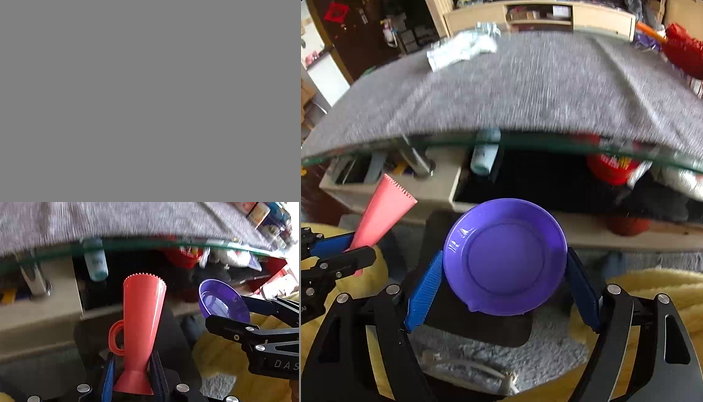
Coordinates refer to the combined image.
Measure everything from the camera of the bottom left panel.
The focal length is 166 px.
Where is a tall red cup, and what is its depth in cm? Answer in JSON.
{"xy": [141, 325], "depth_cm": 11.6}
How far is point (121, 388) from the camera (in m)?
0.108
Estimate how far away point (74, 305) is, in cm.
29.2
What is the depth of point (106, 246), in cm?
16.0
